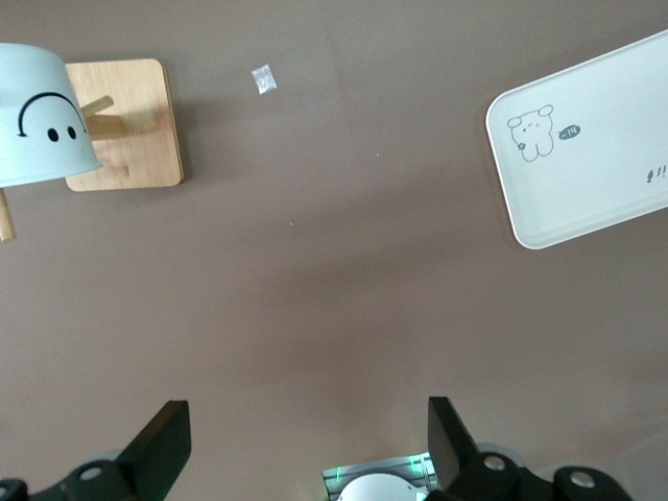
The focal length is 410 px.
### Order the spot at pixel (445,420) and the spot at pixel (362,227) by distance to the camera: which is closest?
spot at pixel (445,420)

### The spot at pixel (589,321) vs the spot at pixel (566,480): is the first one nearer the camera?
no

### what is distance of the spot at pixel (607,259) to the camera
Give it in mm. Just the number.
583

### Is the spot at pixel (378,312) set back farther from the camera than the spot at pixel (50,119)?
yes

